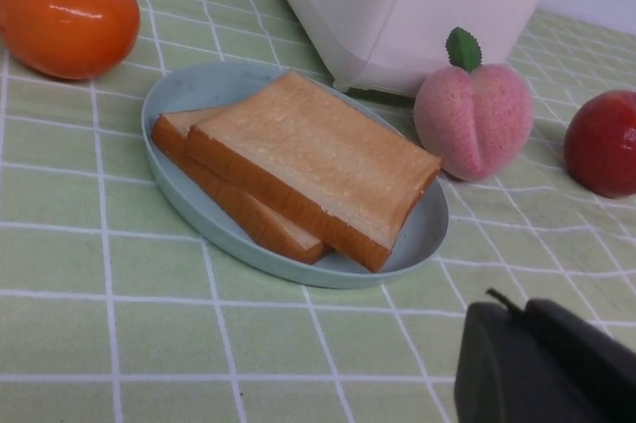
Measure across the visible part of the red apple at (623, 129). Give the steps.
Real size: about 8.1 cm
Opposite edges: (623, 90), (623, 197)
Size in the image = 197 - 90 = 107 px
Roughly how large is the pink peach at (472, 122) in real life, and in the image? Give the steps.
Real size: about 7.5 cm
Opposite edges: (415, 122), (532, 122)
Size in the image = 532 - 415 = 117 px
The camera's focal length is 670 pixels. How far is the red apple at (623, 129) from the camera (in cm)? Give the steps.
Distance = focal length * real size / size in the image = 670 * 8.1 / 107 = 50.7 cm
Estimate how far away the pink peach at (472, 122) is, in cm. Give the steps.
Distance = focal length * real size / size in the image = 670 * 7.5 / 117 = 42.9 cm
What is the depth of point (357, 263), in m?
0.351
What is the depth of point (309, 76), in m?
0.522
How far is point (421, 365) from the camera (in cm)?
32.1
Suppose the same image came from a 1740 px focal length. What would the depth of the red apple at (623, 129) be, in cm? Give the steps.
Distance = focal length * real size / size in the image = 1740 * 8.1 / 107 = 131.7 cm
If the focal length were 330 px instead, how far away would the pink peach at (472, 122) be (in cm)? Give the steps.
Distance = focal length * real size / size in the image = 330 * 7.5 / 117 = 21.2 cm
